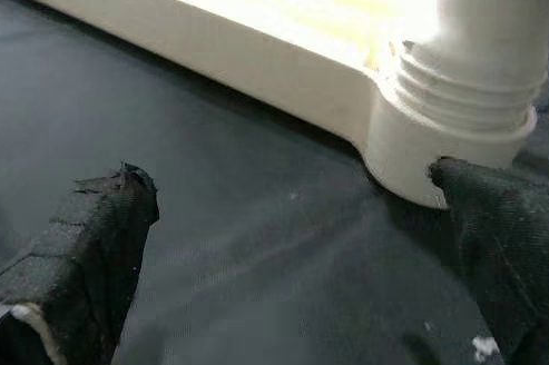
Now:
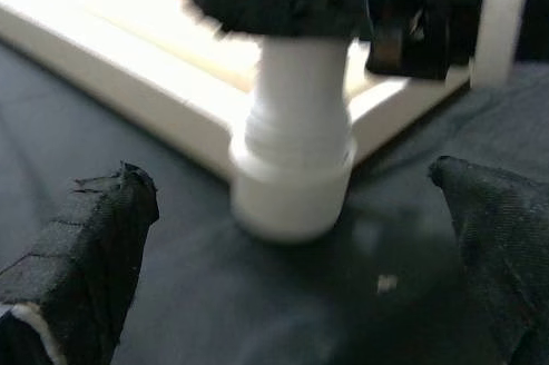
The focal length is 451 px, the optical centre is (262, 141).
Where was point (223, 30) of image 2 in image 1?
moved
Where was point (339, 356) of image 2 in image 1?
out of view
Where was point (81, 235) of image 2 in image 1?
on the gripper
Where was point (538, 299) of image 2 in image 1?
on the gripper
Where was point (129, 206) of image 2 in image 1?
on the gripper
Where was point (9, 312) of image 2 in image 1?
on the gripper
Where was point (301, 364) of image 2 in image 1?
out of view
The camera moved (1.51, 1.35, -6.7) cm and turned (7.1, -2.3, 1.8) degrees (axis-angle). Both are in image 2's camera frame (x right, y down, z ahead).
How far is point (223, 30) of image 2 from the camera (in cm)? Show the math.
Match in image 1: it moved, so can't triangulate
Depth ≈ 16.1 cm
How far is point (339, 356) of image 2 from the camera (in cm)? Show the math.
Match in image 1: out of view, so can't triangulate
Depth ≈ 16.5 cm
